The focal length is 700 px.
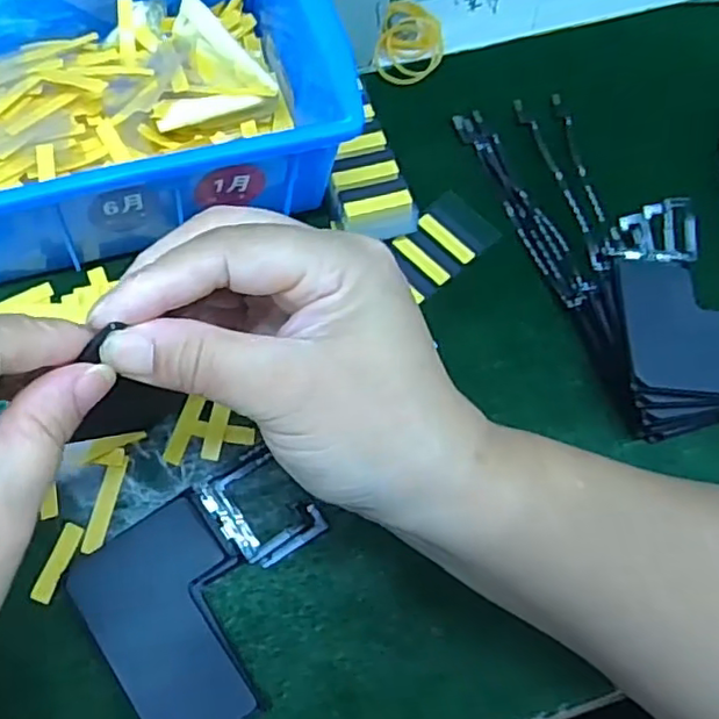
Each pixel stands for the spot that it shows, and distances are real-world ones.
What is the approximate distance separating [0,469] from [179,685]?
0.372 feet

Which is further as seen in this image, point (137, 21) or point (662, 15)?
point (662, 15)

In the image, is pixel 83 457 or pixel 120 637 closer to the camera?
pixel 120 637

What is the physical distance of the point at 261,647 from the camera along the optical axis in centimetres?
24.6

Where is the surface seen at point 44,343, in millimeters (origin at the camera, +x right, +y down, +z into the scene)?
(-82, -4, 170)

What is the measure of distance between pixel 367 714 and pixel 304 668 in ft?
0.09

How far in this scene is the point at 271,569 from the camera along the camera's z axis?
10.14 inches

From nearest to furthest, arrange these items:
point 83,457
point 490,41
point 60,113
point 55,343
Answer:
point 55,343, point 83,457, point 60,113, point 490,41

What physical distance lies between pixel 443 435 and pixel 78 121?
21.4cm

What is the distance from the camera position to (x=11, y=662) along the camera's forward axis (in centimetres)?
22.5

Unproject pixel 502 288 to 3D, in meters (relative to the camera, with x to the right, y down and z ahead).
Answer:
(0.060, -0.031, 0.328)

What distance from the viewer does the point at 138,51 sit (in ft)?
1.05

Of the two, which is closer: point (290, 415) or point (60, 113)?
point (290, 415)

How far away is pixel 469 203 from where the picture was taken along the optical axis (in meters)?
0.34

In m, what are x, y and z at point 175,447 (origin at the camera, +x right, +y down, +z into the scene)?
(-0.074, 0.035, 0.267)

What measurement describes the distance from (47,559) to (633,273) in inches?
10.23

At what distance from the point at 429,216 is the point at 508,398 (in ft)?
0.30

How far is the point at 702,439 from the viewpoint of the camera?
1.036 feet

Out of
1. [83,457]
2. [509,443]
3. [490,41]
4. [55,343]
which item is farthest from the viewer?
[490,41]

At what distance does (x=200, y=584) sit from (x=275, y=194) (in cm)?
16.0

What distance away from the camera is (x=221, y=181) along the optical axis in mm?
275

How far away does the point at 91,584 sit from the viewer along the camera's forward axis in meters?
0.24

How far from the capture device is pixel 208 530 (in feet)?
0.83
